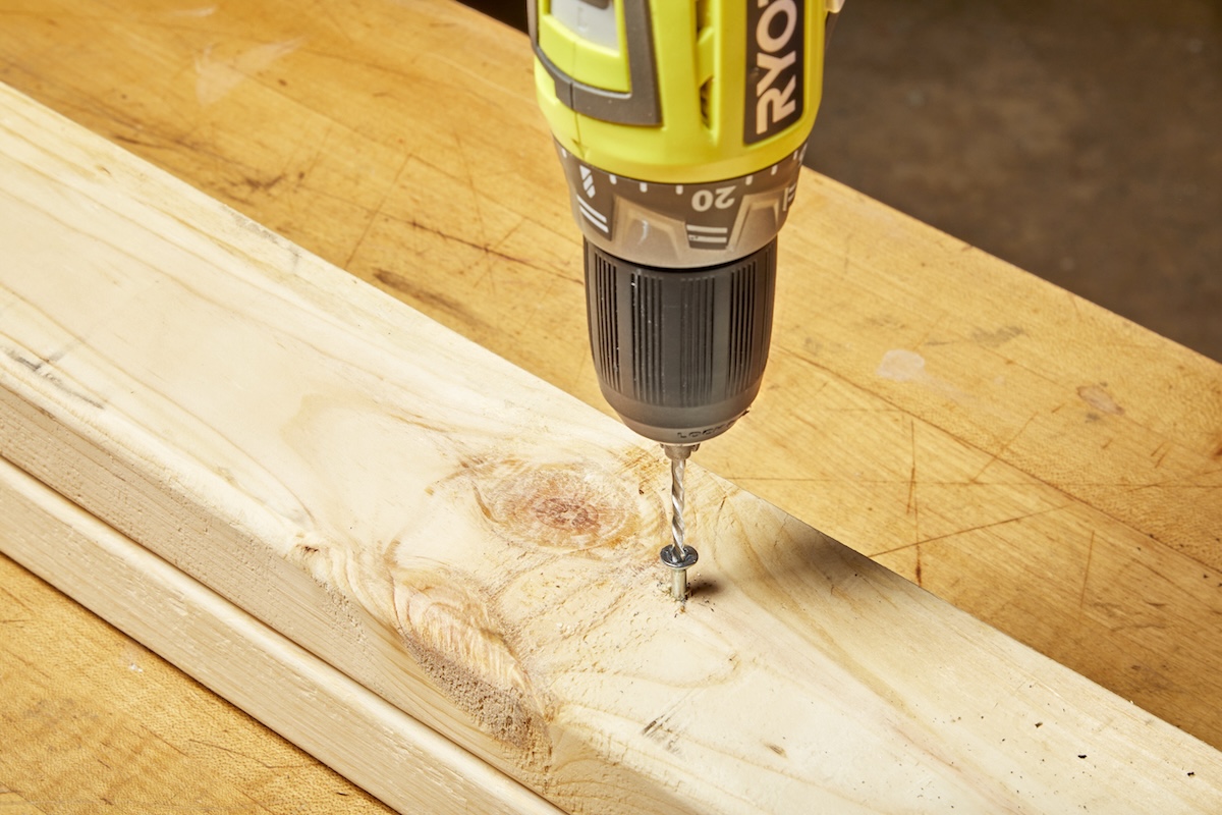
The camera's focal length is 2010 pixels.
Q: Tell me which of point (x=134, y=372) and the gray plastic drill body at pixel (x=679, y=293) is more distant from the lens.
A: point (x=134, y=372)
Q: what is distance of the drill bit at pixel (x=678, y=531) to the camera
Give it in cm. Leave out the unit.
A: 49.0
Q: What distance separates the wood knot at pixel (x=561, y=504) from the camera (cm)? Leave out the unit.
A: 51.9
Q: Is it more than 30 cm from the camera to point (x=1158, y=529)? Yes or no?
A: yes
Q: Depth to point (x=704, y=36), please. Give it in cm. Leave out the unit.
A: 39.6
Q: Can you tell how far point (x=1129, y=377) is from the camera (cm)? Leave out the unit.
A: 59.8
Q: Report the point-to-point distance between the gray plastic drill body at pixel (x=679, y=293) and the wood knot at pixel (x=561, y=504). Give it in cm. Leave out the unit.
A: 10.2
